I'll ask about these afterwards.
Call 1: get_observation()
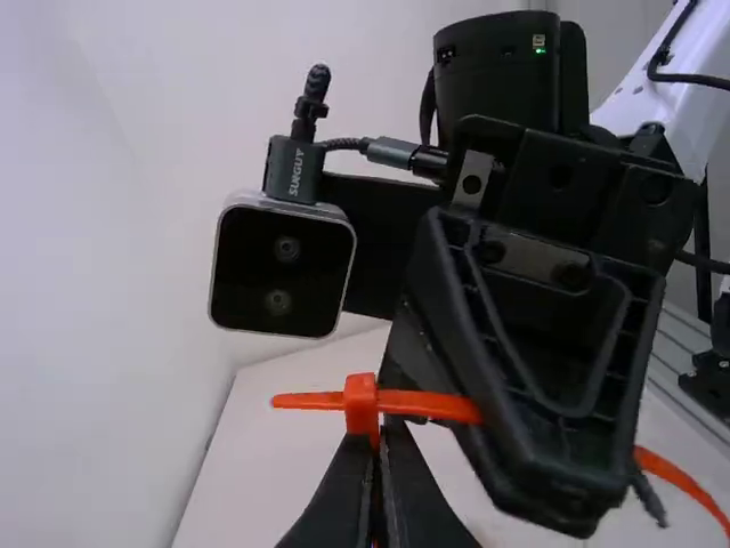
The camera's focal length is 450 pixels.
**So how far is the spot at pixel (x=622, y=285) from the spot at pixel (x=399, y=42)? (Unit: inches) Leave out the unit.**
32.1

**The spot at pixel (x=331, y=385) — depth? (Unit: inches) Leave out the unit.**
32.3

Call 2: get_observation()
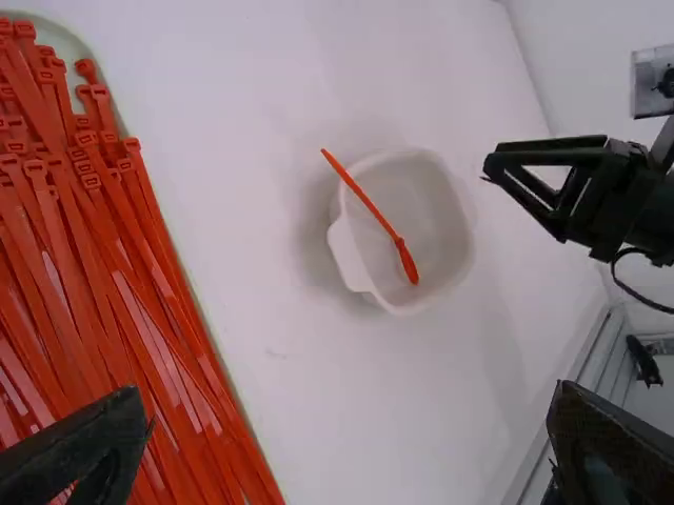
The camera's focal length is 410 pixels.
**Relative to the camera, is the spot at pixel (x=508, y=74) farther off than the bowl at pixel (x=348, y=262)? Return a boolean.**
True

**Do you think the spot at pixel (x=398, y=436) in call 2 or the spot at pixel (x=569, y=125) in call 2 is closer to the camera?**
spot at pixel (x=398, y=436) in call 2

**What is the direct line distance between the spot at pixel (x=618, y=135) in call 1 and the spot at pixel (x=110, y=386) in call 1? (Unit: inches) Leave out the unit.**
25.1

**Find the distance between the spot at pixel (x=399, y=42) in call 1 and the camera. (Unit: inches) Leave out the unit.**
31.5

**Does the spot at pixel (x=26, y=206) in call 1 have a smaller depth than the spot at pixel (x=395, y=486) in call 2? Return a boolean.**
False

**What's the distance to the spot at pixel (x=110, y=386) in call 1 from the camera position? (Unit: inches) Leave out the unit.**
23.2

